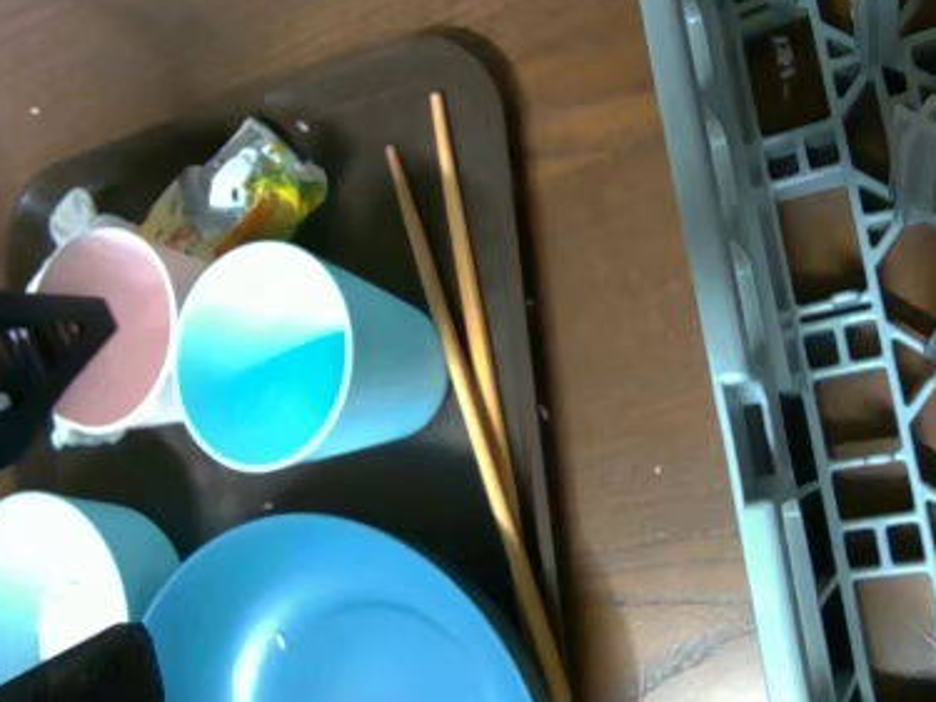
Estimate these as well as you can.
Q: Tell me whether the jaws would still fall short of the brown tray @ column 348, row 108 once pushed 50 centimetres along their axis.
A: No.
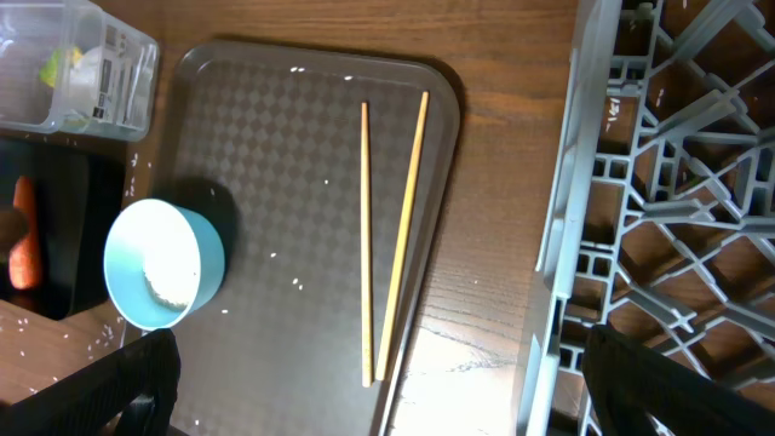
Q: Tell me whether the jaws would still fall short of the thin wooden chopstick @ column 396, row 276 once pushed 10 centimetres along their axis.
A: Yes.
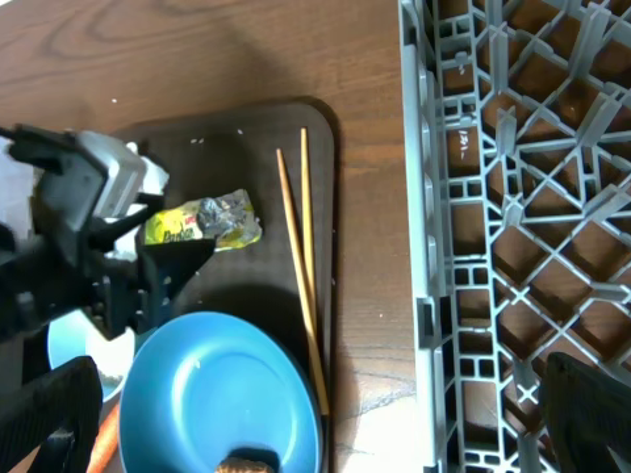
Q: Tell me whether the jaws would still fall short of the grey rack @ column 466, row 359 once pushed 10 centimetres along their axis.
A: Yes.
